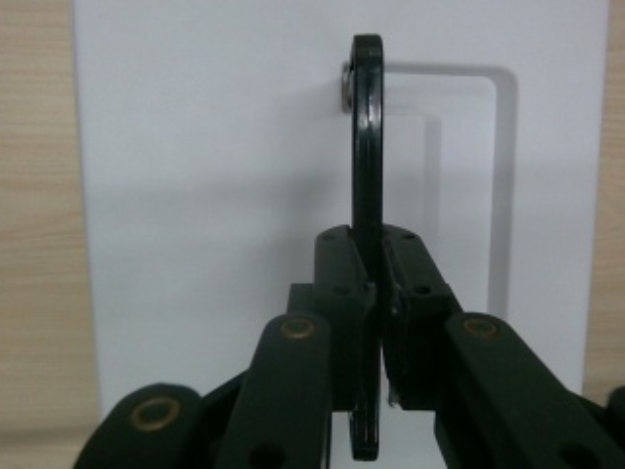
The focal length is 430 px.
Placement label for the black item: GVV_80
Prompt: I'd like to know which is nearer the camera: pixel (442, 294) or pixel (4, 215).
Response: Pixel (442, 294), by the look of it.

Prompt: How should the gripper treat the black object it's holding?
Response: Keep a firm, steady grip so it doesn't twist or slip.

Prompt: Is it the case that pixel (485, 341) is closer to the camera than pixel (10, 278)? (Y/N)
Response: Y

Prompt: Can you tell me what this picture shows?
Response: A black robotic gripper holds a slim black object upright over a white surface, with light wood visible at either side.

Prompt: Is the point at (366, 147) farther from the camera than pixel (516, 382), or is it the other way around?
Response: That would be the point at (366, 147).

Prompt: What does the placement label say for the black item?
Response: GVV_80

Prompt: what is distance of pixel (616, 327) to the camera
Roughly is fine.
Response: Depth: 318 mm.

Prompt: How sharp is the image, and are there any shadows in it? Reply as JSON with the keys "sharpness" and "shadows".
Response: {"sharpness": "slightly soft", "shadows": true}

